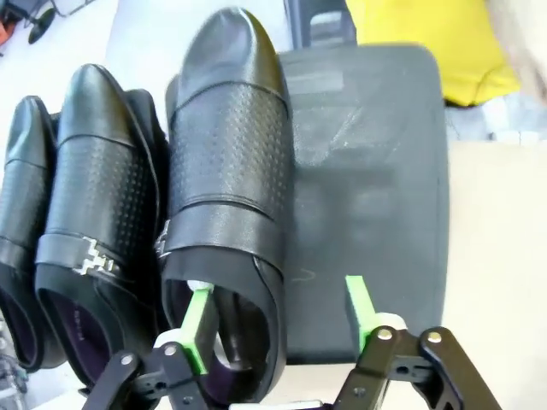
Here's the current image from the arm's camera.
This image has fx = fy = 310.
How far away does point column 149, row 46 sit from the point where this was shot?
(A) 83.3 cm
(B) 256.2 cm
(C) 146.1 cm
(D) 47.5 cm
(C) 146.1 cm
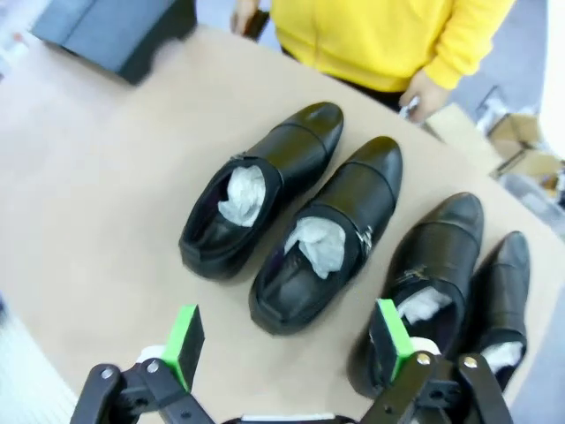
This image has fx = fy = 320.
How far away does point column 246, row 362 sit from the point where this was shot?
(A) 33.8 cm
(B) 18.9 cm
(A) 33.8 cm
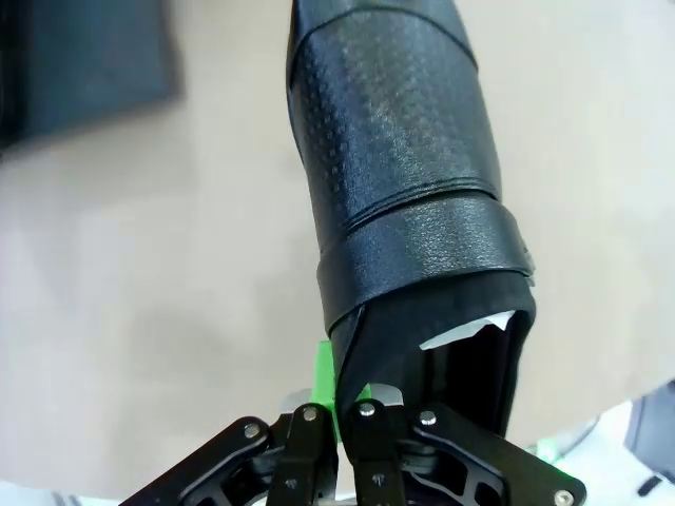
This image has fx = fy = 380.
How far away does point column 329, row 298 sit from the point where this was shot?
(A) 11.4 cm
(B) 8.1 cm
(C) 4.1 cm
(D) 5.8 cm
(A) 11.4 cm
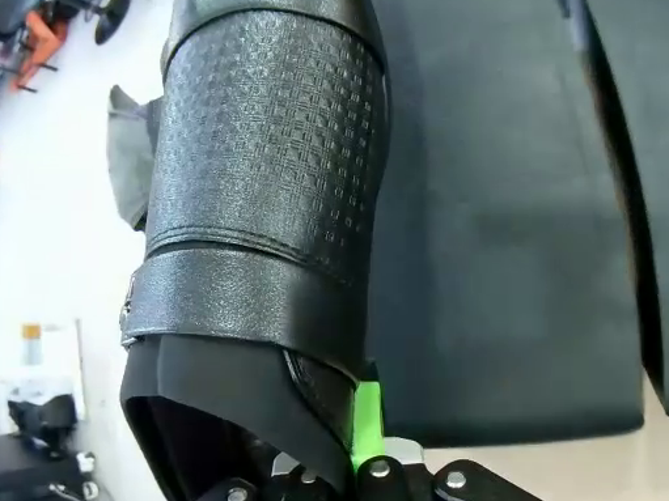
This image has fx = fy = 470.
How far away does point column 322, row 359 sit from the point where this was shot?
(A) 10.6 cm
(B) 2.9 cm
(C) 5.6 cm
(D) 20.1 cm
(A) 10.6 cm
